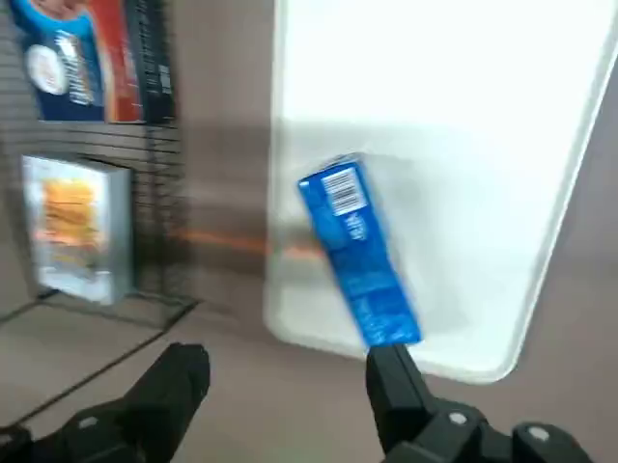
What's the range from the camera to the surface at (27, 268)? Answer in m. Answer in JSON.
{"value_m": 0.512}

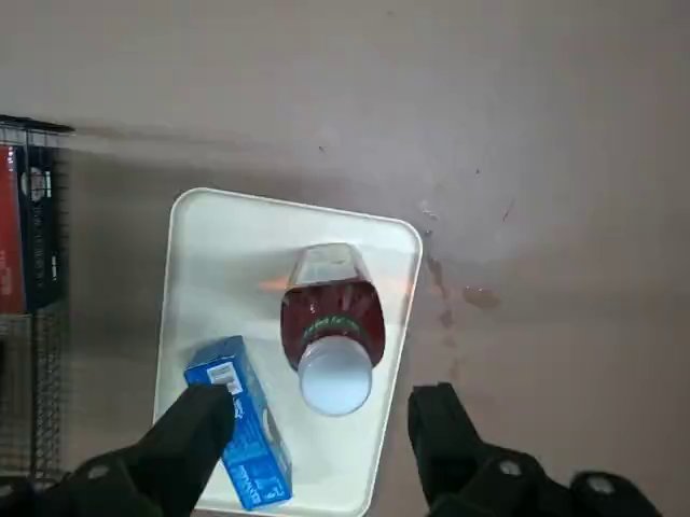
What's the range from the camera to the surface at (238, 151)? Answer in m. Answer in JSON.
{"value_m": 0.426}

